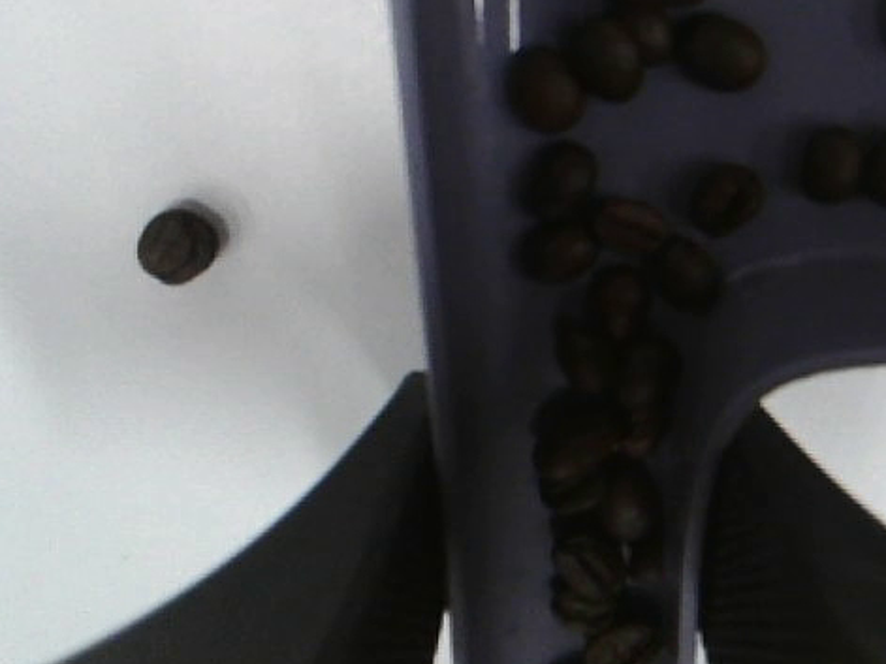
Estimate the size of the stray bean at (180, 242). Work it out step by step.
Physical size ≈ 1.1 cm
Edges: (154, 277), (206, 208)
Apparent size = √((206 − 154)² + (277 − 208)²) = 86 px
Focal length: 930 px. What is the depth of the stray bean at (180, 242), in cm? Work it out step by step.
Distance from the camera = focal length × physical size ÷ apparent size = 930 × 1.1 ÷ 86 = 11.9 cm
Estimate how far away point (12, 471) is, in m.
0.139
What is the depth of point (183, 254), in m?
0.122
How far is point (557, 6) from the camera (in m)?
0.110
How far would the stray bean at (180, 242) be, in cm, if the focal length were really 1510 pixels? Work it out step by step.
Distance from the camera = focal length × physical size ÷ apparent size = 1510 × 1.1 ÷ 86 = 19.3 cm
